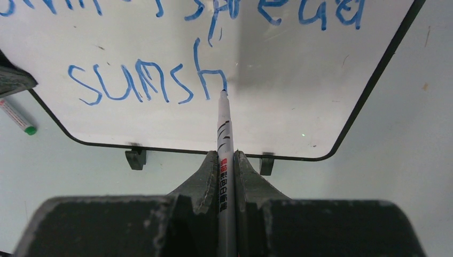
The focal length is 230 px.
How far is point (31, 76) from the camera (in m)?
0.198
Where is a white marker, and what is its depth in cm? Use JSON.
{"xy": [222, 147], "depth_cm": 13.1}
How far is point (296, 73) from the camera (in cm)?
17.9
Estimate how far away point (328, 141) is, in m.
0.237
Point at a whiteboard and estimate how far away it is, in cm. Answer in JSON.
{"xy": [132, 62], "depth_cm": 18.0}
